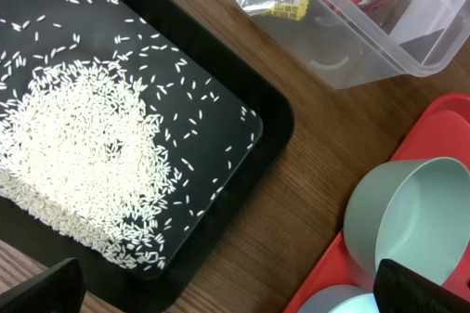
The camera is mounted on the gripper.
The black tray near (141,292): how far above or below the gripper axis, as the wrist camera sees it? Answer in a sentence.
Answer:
That's 111 mm down, gripper frame.
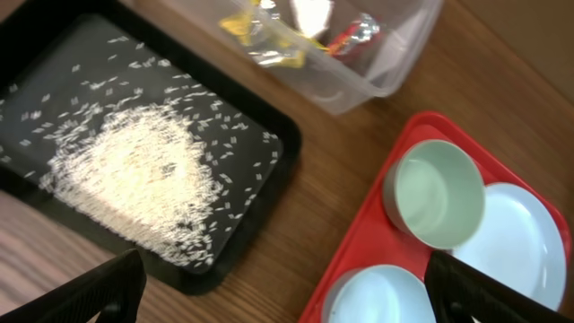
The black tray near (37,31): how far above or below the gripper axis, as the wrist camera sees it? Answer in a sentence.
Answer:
That's 63 mm up, gripper frame.
